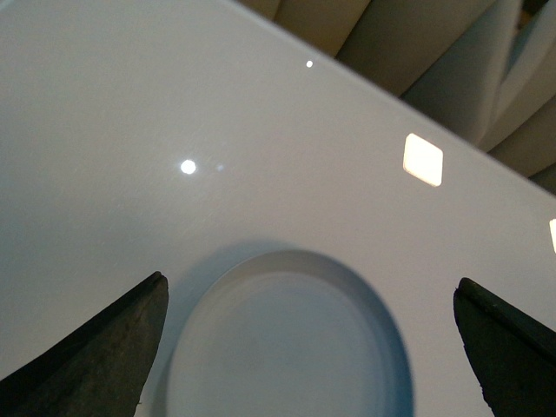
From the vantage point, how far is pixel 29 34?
0.308 meters

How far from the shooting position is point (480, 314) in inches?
3.45

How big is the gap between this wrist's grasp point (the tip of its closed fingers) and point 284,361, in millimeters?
190

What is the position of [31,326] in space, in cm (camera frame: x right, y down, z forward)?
(-15.9, 7.3, 22.2)

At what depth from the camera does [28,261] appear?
0.236m

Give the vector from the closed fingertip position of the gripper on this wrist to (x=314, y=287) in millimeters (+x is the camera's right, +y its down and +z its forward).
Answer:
(23, 43, 198)

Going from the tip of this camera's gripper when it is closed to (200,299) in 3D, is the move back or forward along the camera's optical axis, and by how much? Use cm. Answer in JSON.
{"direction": "forward", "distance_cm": 15.2}

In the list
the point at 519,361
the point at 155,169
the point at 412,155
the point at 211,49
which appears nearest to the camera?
the point at 519,361

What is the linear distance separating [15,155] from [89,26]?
6.30 inches

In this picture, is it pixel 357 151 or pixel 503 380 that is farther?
pixel 357 151

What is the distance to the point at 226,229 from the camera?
303 millimetres

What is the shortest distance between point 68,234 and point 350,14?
0.484 metres

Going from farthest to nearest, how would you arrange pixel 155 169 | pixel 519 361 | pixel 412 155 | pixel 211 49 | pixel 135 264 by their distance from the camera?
pixel 412 155 → pixel 211 49 → pixel 155 169 → pixel 135 264 → pixel 519 361

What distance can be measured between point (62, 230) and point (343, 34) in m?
0.485

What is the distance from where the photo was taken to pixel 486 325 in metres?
0.086

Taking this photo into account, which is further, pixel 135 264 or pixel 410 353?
pixel 410 353

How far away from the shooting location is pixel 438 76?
0.529 m

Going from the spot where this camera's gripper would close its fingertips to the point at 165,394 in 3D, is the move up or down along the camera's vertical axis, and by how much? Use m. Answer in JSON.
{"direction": "down", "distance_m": 0.098}

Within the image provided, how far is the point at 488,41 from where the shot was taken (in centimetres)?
47.8

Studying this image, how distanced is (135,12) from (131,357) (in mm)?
402

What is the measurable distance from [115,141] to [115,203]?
61 mm

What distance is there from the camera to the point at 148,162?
30.5 centimetres

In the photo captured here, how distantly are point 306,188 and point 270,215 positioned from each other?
0.191ft

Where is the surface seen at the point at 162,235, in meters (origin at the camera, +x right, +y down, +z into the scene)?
(-0.093, 0.018, 0.279)

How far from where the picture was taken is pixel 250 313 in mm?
270

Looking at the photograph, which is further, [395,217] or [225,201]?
[395,217]

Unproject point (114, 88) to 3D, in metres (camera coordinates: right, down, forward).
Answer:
(-0.153, -0.117, 0.322)
